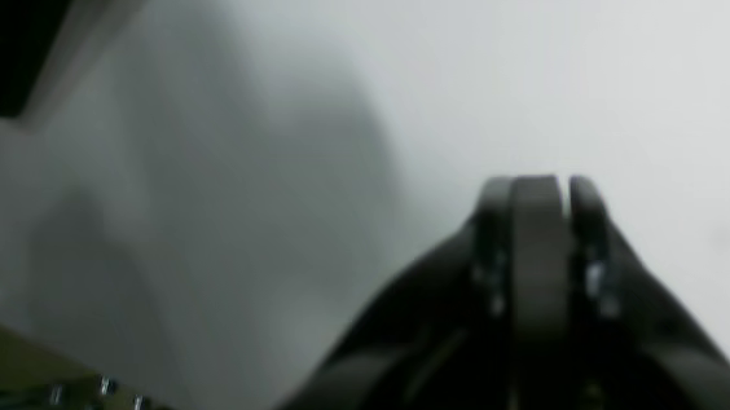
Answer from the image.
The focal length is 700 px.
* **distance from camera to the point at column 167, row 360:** 32.3 centimetres.
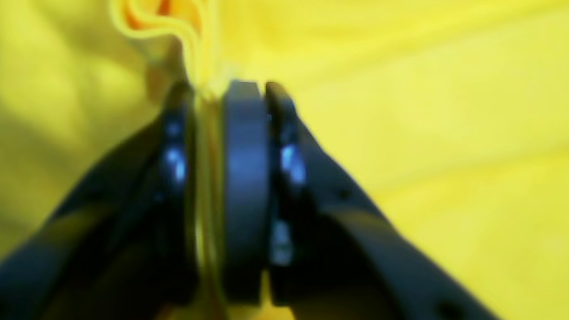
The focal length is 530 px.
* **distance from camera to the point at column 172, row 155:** 9.1 centimetres.
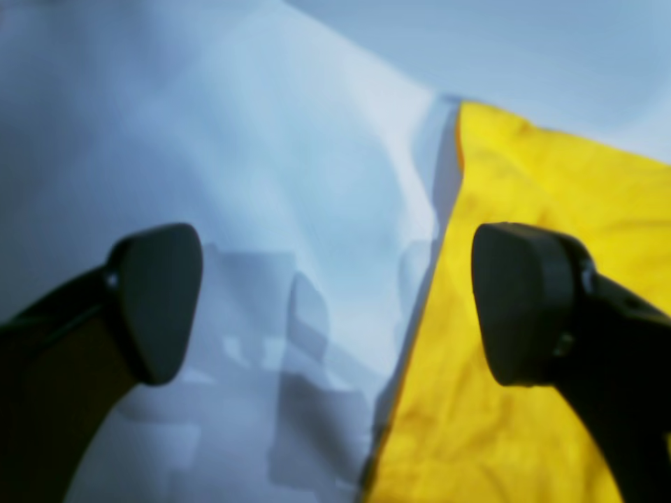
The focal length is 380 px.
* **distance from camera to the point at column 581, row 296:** 6.5 centimetres.
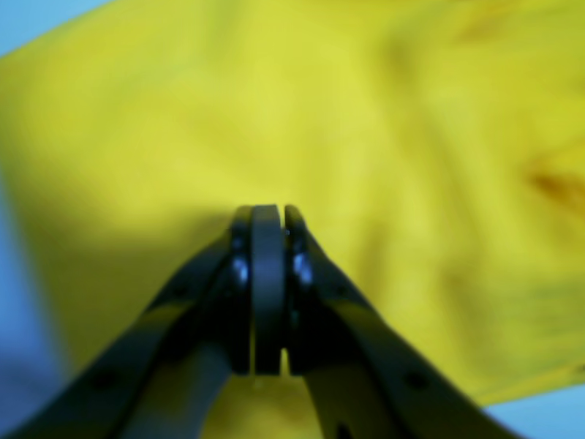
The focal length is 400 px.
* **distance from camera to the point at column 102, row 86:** 16.1 centimetres.
